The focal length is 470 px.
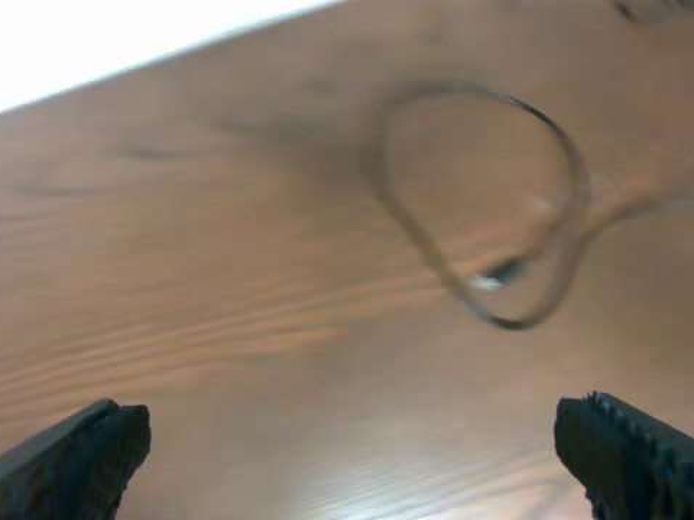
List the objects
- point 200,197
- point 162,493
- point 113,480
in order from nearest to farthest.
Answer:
point 113,480, point 162,493, point 200,197

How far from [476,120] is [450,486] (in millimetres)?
339

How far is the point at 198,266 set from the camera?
440mm

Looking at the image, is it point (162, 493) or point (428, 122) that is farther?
point (428, 122)

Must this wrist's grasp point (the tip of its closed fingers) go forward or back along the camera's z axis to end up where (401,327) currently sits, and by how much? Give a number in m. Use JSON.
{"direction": "forward", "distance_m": 0.321}

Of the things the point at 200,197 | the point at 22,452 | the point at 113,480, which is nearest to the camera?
the point at 22,452

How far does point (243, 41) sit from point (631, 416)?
0.53 metres

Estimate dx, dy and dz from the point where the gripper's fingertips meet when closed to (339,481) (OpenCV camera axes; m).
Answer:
(-0.007, 0.149, 0.290)

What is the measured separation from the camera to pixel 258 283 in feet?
1.42

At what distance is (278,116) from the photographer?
1.572ft

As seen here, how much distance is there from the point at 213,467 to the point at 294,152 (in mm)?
296

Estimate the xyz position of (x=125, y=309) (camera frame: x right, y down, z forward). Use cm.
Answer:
(-20.4, 4.6, 43.2)

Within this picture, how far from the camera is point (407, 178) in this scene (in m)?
0.45

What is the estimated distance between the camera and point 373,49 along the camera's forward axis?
0.50 metres

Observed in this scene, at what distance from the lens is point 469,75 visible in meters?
0.48

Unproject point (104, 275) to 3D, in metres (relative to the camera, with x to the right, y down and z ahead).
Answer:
(-0.227, 0.014, 0.442)

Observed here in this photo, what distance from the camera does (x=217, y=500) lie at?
38.5cm

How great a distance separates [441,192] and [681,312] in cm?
23.7

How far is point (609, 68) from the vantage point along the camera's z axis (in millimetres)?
478

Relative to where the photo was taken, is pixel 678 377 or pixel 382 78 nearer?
pixel 678 377

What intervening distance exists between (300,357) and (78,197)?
27.3cm

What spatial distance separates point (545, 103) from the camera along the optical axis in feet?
1.54

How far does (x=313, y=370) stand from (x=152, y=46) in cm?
37.4

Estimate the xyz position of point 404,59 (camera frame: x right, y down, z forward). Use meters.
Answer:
(0.060, -0.210, 0.491)

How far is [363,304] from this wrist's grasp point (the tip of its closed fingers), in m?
0.33

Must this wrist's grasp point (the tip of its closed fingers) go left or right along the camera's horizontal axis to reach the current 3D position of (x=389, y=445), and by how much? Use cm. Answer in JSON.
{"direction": "right", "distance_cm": 3.6}
